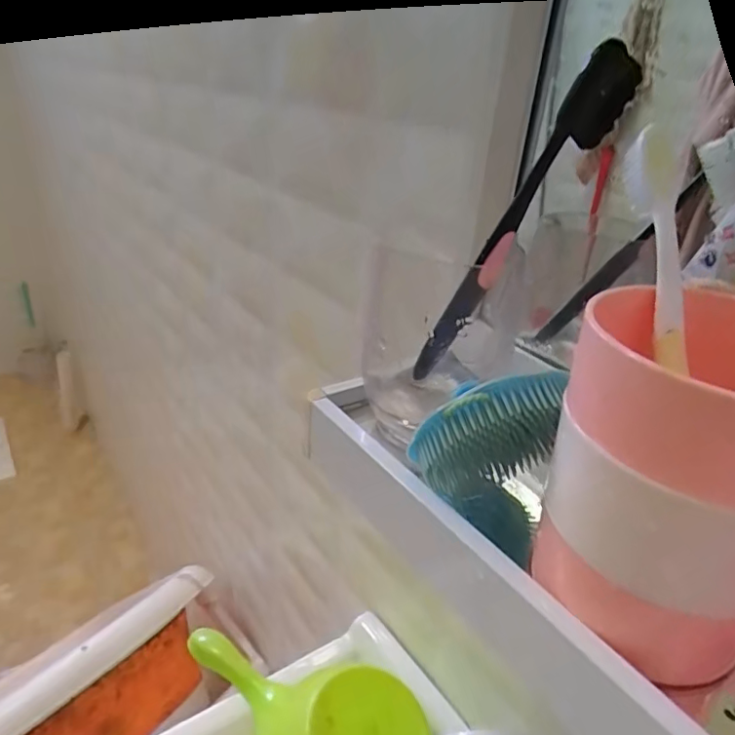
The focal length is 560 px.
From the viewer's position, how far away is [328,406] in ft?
0.942

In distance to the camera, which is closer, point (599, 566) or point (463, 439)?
point (599, 566)

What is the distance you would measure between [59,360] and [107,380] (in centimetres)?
42.3

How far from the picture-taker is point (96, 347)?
1.332 metres

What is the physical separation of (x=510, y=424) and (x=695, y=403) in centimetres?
7.9

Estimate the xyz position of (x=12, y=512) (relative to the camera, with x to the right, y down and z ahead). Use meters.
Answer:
(-0.940, 0.383, 1.473)

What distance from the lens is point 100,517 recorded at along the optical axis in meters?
1.491

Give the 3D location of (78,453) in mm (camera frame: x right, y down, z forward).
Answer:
(-889, 265, 1712)

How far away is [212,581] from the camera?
2.756ft

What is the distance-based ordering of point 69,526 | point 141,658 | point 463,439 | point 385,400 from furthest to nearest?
point 69,526
point 141,658
point 385,400
point 463,439

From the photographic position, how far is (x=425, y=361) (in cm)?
28.7

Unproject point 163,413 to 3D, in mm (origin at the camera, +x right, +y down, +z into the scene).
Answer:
(-466, 106, 1270)

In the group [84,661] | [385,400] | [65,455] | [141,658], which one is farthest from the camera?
[65,455]

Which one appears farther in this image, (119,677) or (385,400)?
(119,677)

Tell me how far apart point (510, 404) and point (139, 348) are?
3.636 ft

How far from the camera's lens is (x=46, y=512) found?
4.871ft

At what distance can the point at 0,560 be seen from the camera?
1.435 metres

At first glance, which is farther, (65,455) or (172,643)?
(65,455)

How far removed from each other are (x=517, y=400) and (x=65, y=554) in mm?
1623

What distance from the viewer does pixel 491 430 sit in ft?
0.679

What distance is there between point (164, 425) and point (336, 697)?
1012 mm

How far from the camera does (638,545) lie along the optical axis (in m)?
0.159

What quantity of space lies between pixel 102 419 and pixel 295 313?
110.3 centimetres
